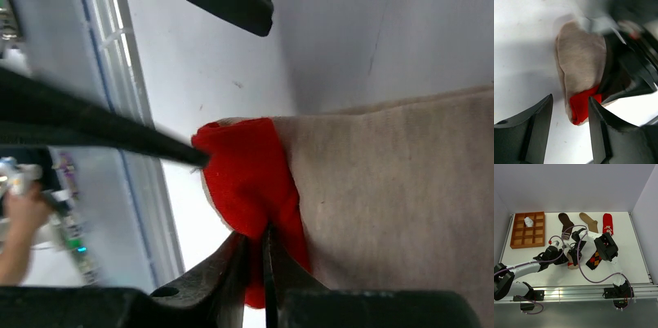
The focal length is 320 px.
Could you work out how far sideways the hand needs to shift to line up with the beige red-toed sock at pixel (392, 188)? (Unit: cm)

4.7 to the right

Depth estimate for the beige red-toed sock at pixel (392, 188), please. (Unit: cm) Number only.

10.7

